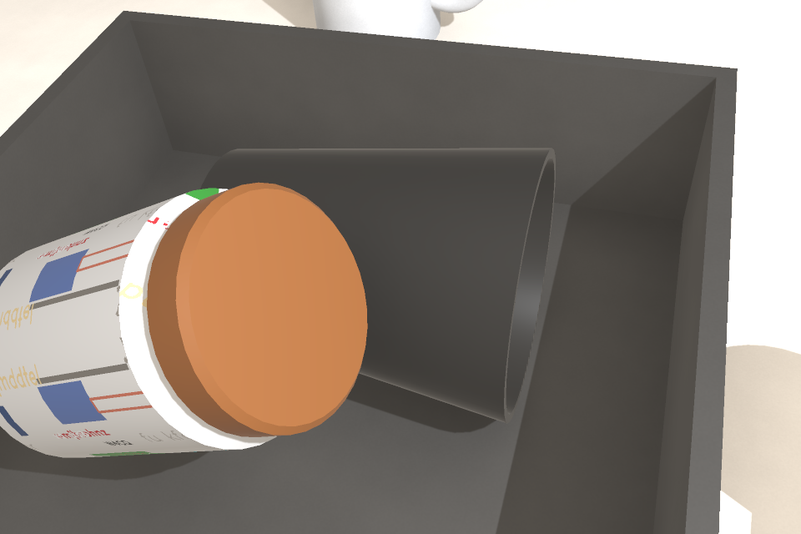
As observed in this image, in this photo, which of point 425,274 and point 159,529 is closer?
point 425,274

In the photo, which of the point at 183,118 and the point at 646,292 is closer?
the point at 646,292

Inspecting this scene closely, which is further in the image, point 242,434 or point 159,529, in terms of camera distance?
point 159,529

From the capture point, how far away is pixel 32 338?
0.220 meters

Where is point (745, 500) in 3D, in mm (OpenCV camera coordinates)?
(112, 76, 275)

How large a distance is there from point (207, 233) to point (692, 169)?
223 mm

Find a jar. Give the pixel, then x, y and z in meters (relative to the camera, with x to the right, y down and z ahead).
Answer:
(182, 328), at (-0.048, 0.013, 0.186)

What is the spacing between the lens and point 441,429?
0.298m

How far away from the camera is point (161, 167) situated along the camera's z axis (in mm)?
413

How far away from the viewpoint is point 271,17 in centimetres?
51.2

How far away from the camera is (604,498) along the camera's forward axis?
276 millimetres

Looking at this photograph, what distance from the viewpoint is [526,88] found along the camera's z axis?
33.7 cm

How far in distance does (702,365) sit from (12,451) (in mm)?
238

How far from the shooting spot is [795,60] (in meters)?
0.443

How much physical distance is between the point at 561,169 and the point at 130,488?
8.37 inches

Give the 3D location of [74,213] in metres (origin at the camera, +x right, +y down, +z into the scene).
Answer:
(-0.137, -0.023, 0.355)

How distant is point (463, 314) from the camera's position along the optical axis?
24.3cm

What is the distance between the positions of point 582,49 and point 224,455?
0.979 feet
